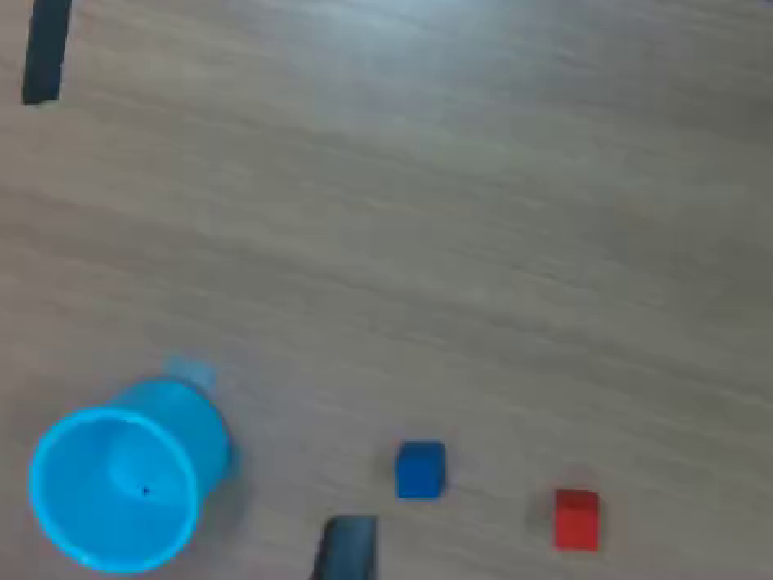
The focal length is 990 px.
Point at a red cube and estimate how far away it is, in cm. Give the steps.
Location: (576, 505)
Endpoints: (575, 550), (579, 490)
Apparent size = √((579 - 575)² + (550 - 490)²) = 60 px
True size ≈ 3.4 cm
Distance from the camera = focal length · true size / apparent size = 990 · 3.4 / 60 = 56.1 cm
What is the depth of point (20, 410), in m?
0.647
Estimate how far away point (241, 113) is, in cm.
59.5
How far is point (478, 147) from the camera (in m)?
0.581
